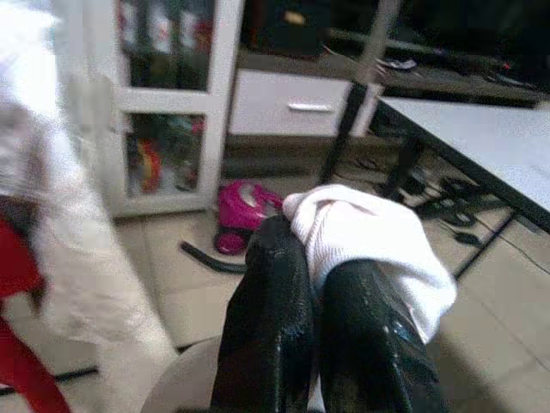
the point at [308, 240] depth value: 2.9 inches.
point-to-point distance the point at [85, 50]–the point at [308, 240]: 36.7 inches.
the point at [85, 50] depth value: 31.6 inches.
the point at [173, 89] ↔ the point at [218, 13] distance: 9.1 inches.
d(the point at [357, 106], the point at [281, 226]): 18.5 inches.
estimated depth of the point at [281, 226]: 3.2 inches.
